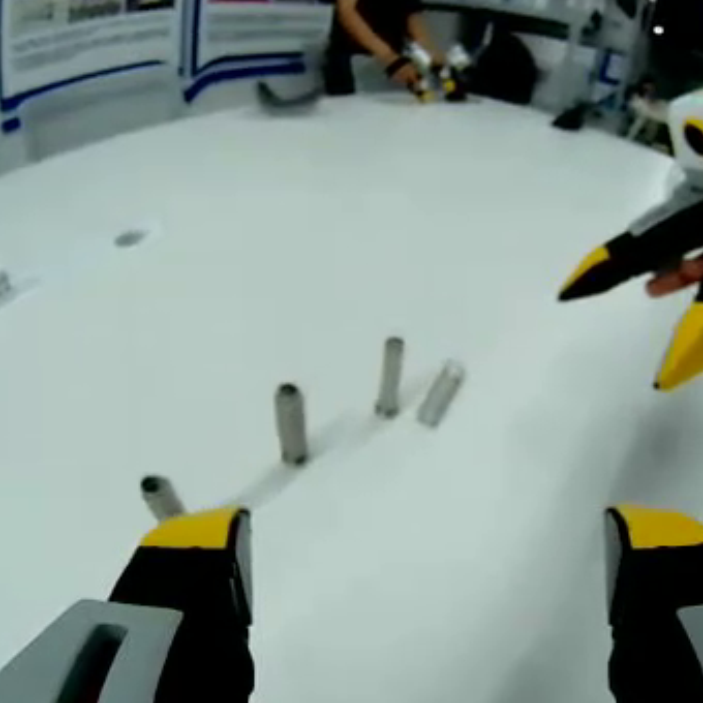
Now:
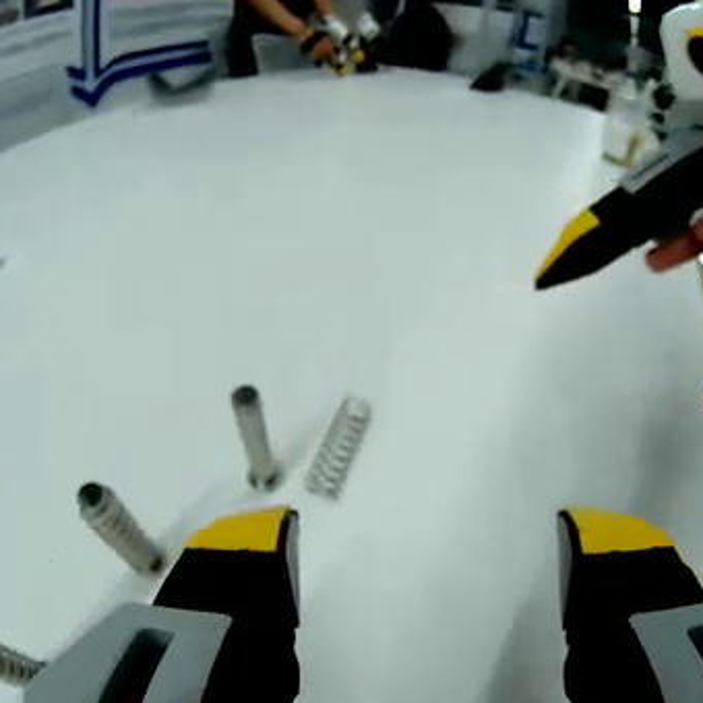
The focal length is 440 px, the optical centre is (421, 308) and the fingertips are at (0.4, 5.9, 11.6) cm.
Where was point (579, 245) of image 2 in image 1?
[593, 271]
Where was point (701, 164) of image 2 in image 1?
[692, 217]
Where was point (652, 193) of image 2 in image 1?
[652, 237]
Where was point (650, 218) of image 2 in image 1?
[649, 256]
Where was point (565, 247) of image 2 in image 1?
[582, 272]
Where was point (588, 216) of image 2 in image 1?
[602, 250]
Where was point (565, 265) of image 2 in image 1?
[581, 285]
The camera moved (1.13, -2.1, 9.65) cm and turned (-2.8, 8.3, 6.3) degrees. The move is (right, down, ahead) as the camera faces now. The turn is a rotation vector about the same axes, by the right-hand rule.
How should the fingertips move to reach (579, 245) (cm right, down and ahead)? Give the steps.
In image 1: (593, 271)
Lens distortion: too large to triangulate
Depth ≈ 20.7 cm
Right of the camera ≈ 7.9 cm
Down from the camera ≈ -3.2 cm
From the fingertips = (right, down, depth) − fingertips = (7.9, -3.2, 20.7) − (0.4, 5.9, 11.6) = (7.5, -9.1, 9.1) cm
Is that point where the fingertips would close? no
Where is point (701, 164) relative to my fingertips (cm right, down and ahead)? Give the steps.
In image 1: (692, 217)
Lens distortion: too large to triangulate
Depth ≈ 17.6 cm
Right of the camera ≈ 13.8 cm
Down from the camera ≈ -7.1 cm
From the fingertips = (right, down, depth) − fingertips = (13.8, -7.1, 17.6) − (0.4, 5.9, 11.6) = (13.4, -13.0, 6.0) cm
Is that point where the fingertips would close? no
